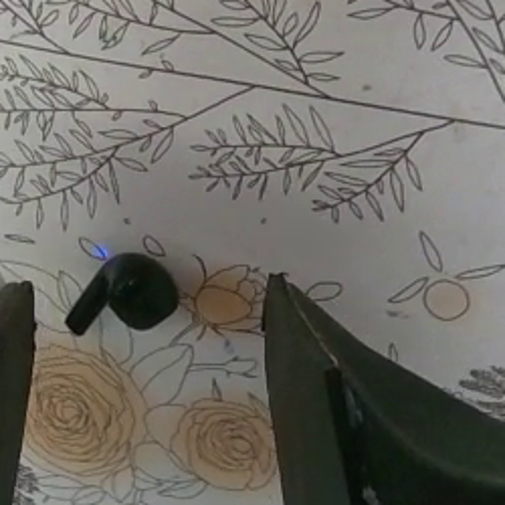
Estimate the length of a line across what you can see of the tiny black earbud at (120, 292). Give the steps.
Actual size ≈ 2.3 cm
Edge pixels: (82, 295), (176, 288)
Apparent size = √((176 - 82)² + (295 - 288)²) = 94 px
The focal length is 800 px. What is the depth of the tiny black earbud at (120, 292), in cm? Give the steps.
Distance = focal length · actual size / apparent size = 800 · 2.3 / 94 = 19.6 cm
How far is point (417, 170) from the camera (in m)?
0.16
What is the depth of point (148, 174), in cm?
17.9
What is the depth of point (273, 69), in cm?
16.3
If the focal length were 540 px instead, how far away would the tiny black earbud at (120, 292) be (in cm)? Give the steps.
Distance = focal length · actual size / apparent size = 540 · 2.3 / 94 = 13.2 cm
